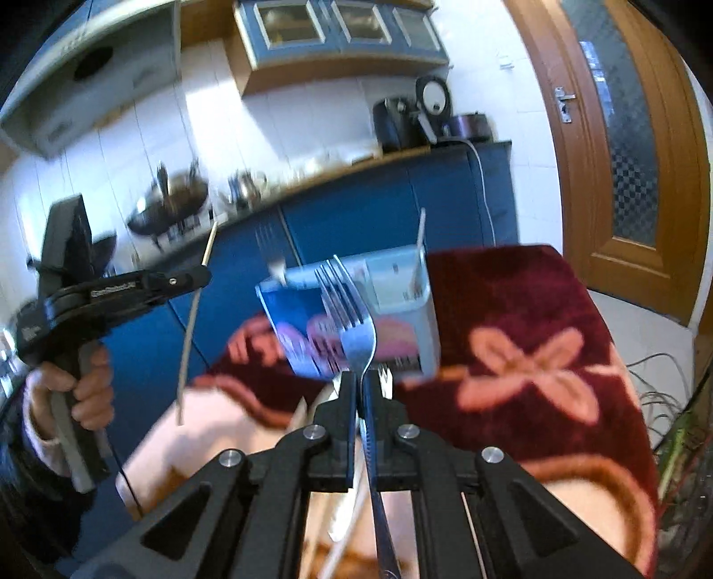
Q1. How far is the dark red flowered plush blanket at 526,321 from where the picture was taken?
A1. 28.3 cm

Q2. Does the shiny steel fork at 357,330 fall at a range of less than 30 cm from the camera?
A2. Yes

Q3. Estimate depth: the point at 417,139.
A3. 102.8 cm

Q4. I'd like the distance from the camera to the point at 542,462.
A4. 14.5 cm

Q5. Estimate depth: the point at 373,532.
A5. 14.7 cm

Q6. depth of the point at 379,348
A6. 26.7 cm

